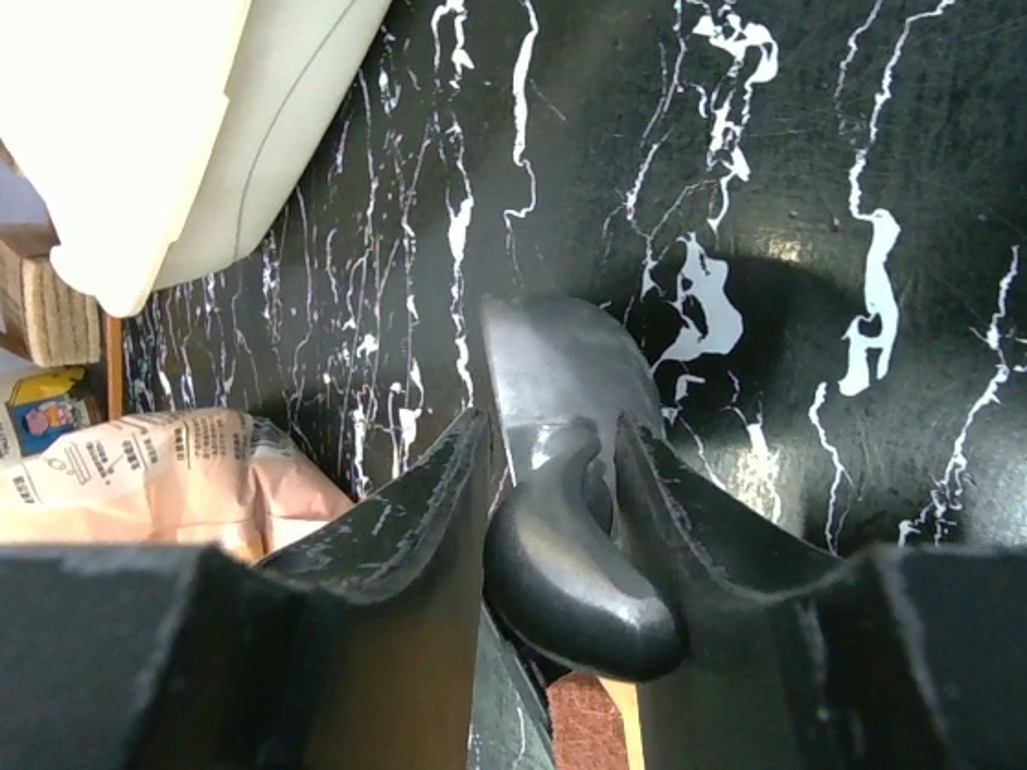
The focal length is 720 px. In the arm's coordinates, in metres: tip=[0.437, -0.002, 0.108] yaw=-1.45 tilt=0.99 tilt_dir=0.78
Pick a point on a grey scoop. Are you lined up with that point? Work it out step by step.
Grey scoop: pixel (556, 374)
Where the gripper would land if lowered vertically: (774, 363)
Offset right in the picture ≈ -0.017 m
Offset up in the picture ≈ 0.007 m
Picture right, in the arm's axes = (cos(yaw), sin(yaw)) = (cos(-1.45), sin(-1.45)) = (0.121, -0.993)
Picture up, in the arm's axes = (-sin(yaw), cos(yaw)) = (0.993, 0.121)
Move = offset right × picture right + offset up × picture up = -0.017 × (0.121, -0.993) + 0.007 × (0.993, 0.121) = (0.005, 0.018) m
Goal = tip + move = (0.437, -0.002) + (0.005, 0.018) = (0.442, 0.016) m
Length of the move = √(0.005² + 0.018²) = 0.019 m
Lined up (within 0.02 m)? 0.019 < 0.02, so yes
